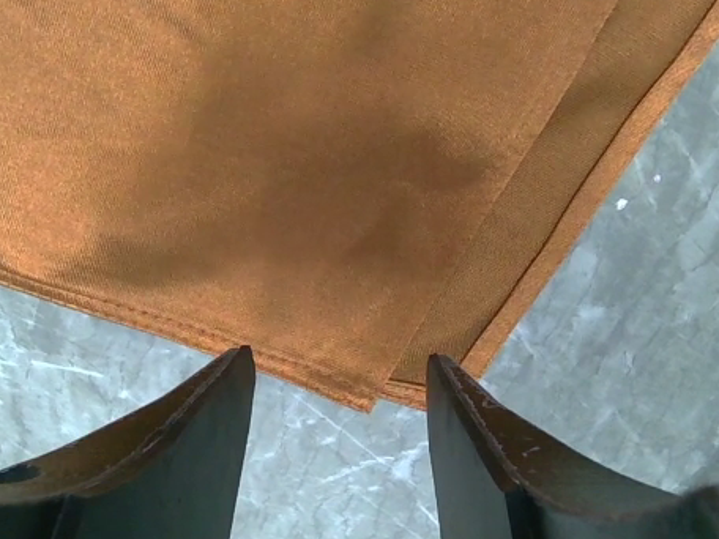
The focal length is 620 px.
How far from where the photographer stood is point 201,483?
103mm

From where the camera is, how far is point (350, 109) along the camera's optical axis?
0.155 metres

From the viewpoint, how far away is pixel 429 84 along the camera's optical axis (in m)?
0.153

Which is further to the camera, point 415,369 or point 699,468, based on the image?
point 699,468

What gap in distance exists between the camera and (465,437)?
95 mm

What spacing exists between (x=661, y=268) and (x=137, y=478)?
0.158 metres

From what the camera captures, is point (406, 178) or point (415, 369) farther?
point (415, 369)

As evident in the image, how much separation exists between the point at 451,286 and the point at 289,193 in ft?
0.175

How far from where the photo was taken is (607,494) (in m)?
0.069

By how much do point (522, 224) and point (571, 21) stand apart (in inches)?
2.06

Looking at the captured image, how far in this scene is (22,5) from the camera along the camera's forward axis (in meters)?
0.143

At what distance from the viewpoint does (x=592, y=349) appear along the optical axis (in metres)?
0.191

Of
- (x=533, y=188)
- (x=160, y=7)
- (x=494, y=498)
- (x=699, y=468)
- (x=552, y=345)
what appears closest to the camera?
(x=494, y=498)

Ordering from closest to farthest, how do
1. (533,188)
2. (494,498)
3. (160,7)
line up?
(494,498), (160,7), (533,188)

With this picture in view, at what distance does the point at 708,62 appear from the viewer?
155 mm

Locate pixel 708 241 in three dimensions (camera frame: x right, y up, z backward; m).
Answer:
(0.101, 0.008, -0.176)

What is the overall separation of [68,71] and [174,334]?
7.5cm

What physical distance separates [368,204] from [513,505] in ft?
0.362

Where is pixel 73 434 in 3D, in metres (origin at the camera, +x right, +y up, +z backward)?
(-0.092, -0.053, -0.195)

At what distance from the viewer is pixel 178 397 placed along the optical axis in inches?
4.30

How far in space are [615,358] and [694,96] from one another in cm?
8.0

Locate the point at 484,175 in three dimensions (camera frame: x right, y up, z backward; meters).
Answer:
(0.033, 0.025, -0.164)

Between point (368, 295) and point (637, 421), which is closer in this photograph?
point (368, 295)
